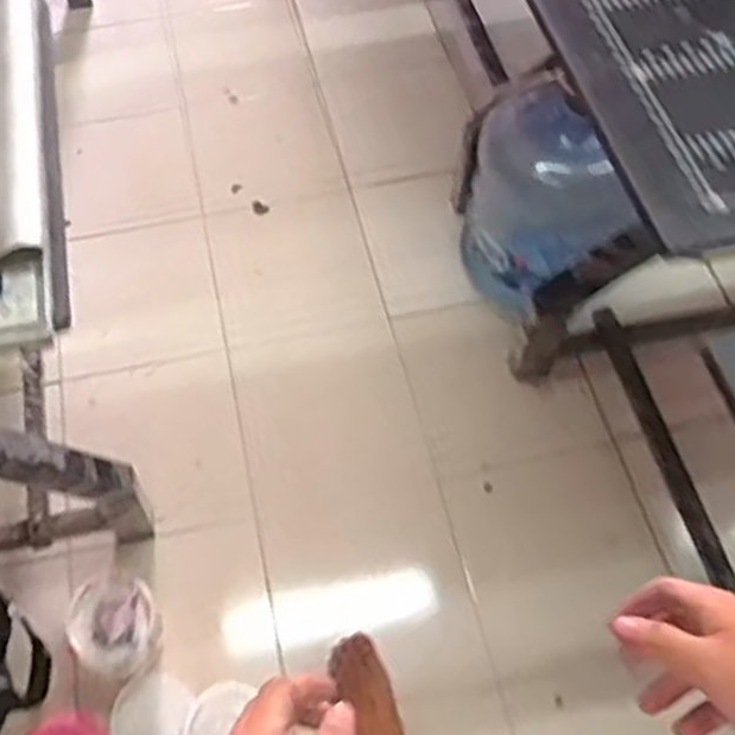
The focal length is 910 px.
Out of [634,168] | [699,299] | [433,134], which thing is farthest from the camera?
[433,134]

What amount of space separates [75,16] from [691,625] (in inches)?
70.40

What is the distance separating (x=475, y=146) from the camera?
1421 mm

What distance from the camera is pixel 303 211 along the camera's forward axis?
5.663 feet

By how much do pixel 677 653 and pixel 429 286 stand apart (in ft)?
3.651

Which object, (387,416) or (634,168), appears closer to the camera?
(634,168)

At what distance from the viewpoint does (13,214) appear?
0.672 m

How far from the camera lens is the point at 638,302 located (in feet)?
5.621

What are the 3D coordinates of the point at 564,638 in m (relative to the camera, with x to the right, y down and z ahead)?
(0.266, 0.362, 1.419)

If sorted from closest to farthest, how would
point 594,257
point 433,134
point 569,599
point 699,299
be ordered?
point 594,257
point 569,599
point 699,299
point 433,134

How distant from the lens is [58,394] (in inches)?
60.47

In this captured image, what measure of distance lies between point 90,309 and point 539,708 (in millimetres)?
958

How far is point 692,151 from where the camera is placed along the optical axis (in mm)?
813

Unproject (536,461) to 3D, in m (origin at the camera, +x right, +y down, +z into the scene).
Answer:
(0.255, 0.130, 1.518)

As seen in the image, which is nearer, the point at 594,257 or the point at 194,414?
the point at 594,257

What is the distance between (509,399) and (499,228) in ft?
0.923

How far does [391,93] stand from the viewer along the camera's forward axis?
185.7 centimetres

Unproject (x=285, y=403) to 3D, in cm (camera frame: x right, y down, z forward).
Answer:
(-14.3, 4.9, 154.9)

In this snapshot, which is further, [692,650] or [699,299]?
[699,299]

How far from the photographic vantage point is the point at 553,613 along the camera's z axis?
1.442 meters

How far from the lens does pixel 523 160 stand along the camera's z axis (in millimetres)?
1358

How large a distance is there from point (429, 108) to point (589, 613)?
997 millimetres

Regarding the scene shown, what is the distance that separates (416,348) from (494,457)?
212 millimetres
